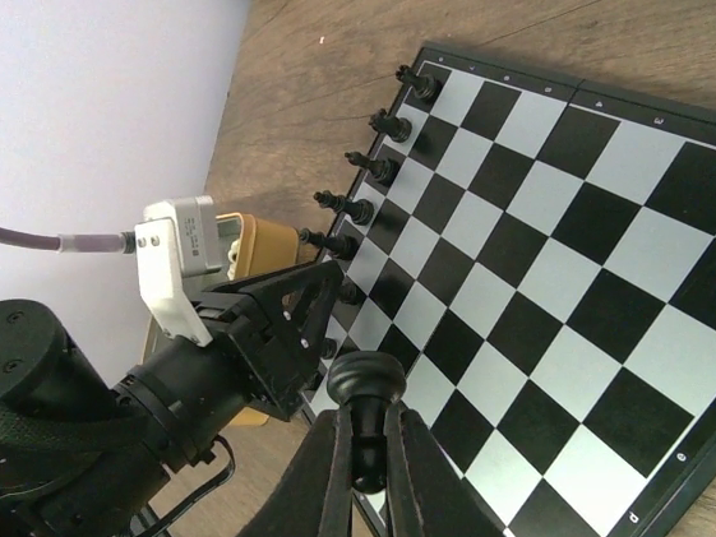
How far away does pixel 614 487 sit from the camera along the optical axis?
0.204 meters

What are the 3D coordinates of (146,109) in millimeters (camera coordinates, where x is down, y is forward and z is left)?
(-216, 668, 287)

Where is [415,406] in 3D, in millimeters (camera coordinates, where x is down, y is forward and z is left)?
(81, 293, -34)

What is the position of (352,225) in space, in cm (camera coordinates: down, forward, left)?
(-3.2, 37.2, 0.4)

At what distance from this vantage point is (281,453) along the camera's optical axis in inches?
16.20

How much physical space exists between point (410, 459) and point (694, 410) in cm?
17.0

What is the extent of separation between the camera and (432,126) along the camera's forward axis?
329 mm

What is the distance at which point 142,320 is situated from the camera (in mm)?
685

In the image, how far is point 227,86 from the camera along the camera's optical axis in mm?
740

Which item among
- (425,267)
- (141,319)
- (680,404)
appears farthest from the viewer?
(141,319)

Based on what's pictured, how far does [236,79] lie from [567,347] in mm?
574

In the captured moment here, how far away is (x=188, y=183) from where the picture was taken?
2.350ft

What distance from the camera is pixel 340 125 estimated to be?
0.444 metres

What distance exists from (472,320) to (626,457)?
98mm

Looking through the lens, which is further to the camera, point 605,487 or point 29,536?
point 29,536

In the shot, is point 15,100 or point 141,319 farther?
point 141,319

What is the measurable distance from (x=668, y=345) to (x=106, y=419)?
236mm

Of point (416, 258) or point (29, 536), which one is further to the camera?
point (416, 258)

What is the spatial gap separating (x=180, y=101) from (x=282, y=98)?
0.234 m

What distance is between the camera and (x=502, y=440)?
0.246 m

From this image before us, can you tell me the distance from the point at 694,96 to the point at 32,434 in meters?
0.311

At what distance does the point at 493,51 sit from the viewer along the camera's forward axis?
324mm

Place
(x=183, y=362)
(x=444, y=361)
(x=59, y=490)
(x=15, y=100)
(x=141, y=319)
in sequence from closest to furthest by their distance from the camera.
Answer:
(x=59, y=490) < (x=183, y=362) < (x=444, y=361) < (x=15, y=100) < (x=141, y=319)
